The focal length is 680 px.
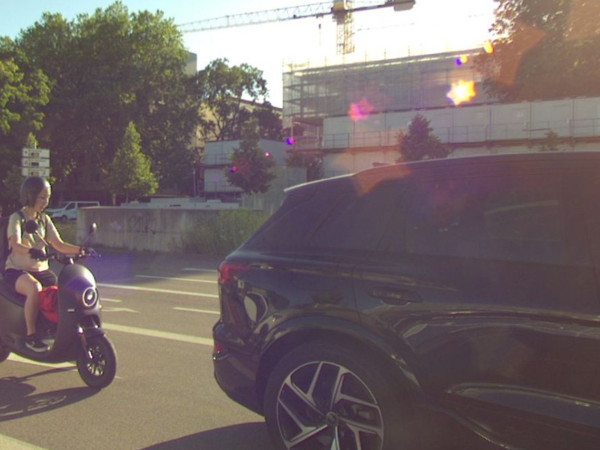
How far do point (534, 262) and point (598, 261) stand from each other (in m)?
0.23

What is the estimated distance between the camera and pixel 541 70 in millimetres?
59542

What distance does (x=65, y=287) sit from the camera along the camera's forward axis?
560 cm

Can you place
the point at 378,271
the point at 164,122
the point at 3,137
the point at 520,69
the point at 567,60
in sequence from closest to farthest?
1. the point at 378,271
2. the point at 567,60
3. the point at 3,137
4. the point at 520,69
5. the point at 164,122

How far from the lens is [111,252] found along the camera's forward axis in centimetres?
1697

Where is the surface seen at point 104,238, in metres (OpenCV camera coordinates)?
(-5.19, 0.36, 17.49)

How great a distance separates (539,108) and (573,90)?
6.69m

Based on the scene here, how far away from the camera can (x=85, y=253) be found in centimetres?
539

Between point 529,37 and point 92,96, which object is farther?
point 92,96

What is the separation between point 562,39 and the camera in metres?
55.4

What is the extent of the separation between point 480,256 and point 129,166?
38388mm

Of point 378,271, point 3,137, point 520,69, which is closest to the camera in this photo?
point 378,271

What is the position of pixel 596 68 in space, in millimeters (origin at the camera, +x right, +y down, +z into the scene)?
(20730, -11090, 53786)

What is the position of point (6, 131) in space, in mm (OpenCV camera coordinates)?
(-26082, -8100, 56671)

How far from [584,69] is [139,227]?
46.2 m

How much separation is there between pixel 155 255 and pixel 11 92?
156ft

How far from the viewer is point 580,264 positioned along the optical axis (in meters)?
3.11

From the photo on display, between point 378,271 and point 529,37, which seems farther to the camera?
point 529,37

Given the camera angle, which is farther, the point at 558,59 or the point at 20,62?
the point at 20,62

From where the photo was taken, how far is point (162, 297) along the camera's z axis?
33.0 ft

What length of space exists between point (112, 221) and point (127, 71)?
6215cm

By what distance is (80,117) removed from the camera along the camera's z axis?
232ft

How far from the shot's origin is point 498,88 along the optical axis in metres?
63.7
